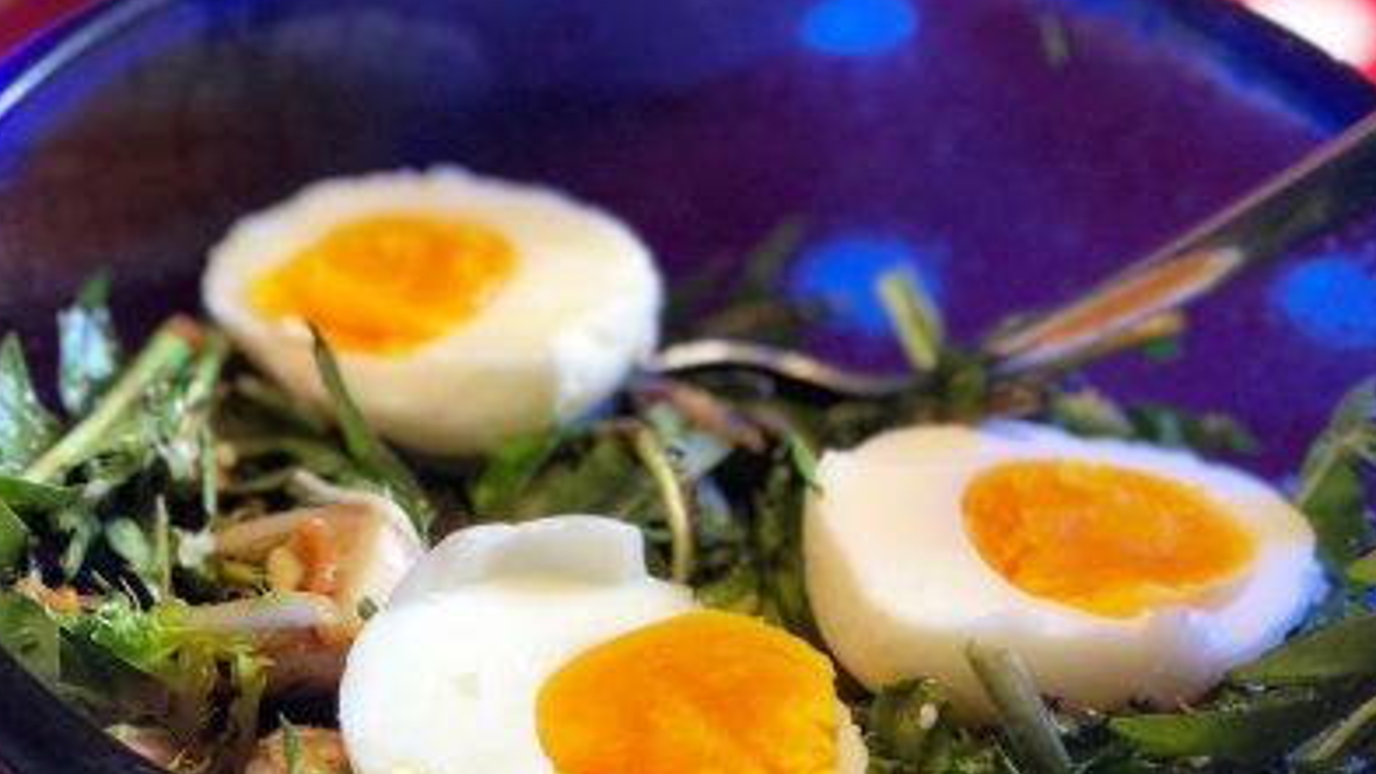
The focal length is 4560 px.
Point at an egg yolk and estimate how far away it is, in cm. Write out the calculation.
Position in the image: (695, 730)
Endpoints: (537, 719), (838, 737)
Span in pixels = sqrt((838 - 537)^2 + (737 - 719)^2) = 302 px
Real span: about 3.0 cm
Depth = focal length * real span / span in pixels = 4560 * 3.0 / 302 = 45.3 cm
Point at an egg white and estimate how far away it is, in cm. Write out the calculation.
Position in the image: (961, 600)
Endpoints: (807, 548), (1307, 607)
Span in pixels = sqrt((1307 - 807)^2 + (607 - 548)^2) = 503 px
Real span: about 5.3 cm
Depth = focal length * real span / span in pixels = 4560 * 5.3 / 503 = 48.0 cm
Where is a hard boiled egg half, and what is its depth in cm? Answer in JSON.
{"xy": [593, 719], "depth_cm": 45.6}
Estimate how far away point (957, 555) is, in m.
0.480
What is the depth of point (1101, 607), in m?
0.474
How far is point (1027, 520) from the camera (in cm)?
48.5
